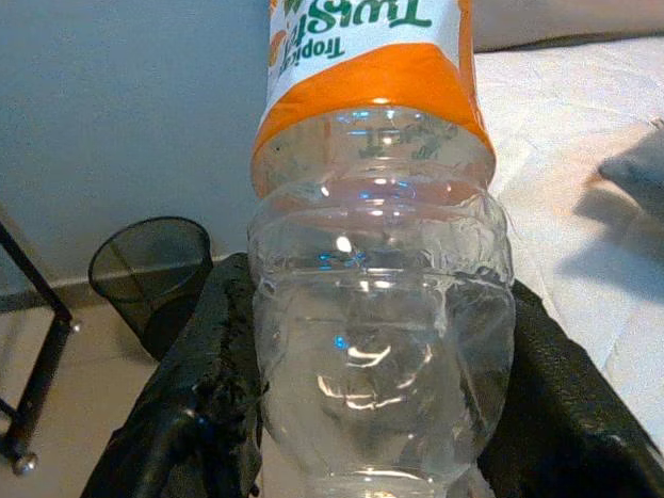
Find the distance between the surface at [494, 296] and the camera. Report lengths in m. 0.070
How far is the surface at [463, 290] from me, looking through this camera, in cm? 6.9
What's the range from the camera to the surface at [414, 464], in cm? 6.8
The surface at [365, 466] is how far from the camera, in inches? 2.7
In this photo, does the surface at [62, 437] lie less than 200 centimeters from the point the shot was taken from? yes
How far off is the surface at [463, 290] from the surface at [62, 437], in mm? 1037
